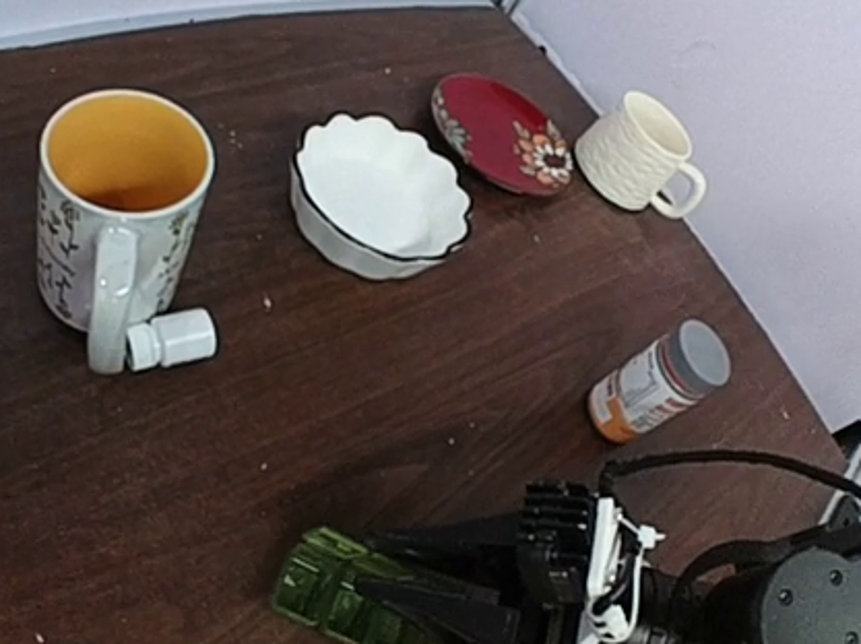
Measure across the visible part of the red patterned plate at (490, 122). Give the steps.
True size ~ 15.4 cm
Edge pixels: (439, 86), (566, 185)
Apparent size = sqrt((566 - 439)**2 + (185 - 86)**2) = 161 px
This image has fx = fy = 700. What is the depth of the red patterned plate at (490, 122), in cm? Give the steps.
Distance from the camera = focal length * true size / apparent size = 700 * 15.4 / 161 = 67.0 cm
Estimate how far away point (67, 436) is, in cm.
35.5
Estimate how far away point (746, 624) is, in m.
0.23
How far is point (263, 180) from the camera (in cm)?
50.7
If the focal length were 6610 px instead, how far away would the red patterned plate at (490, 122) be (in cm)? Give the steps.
Distance from the camera = focal length * true size / apparent size = 6610 * 15.4 / 161 = 632.3 cm
